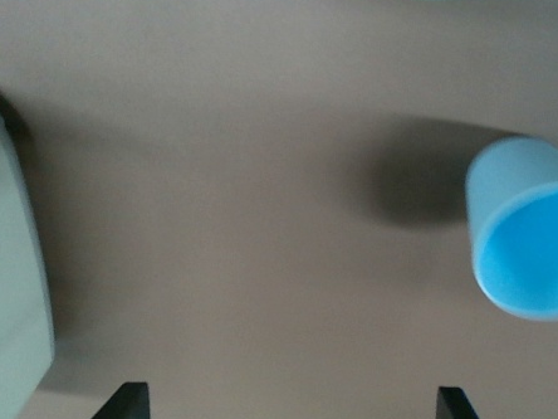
* **camera range to the spot at pixel (537, 19):** 245 mm
* **the spot at pixel (419, 159) distance from lens:** 294 mm
* **measured depth of the spot at pixel (481, 127):** 278 mm
* **distance camera to the spot at pixel (387, 373):** 393 mm
* **the spot at pixel (153, 205) distance from viewpoint:** 336 mm
* **the spot at pixel (137, 390) depth (from camera):** 145 mm
* **the spot at pixel (209, 230) depth from viewpoint:** 341 mm
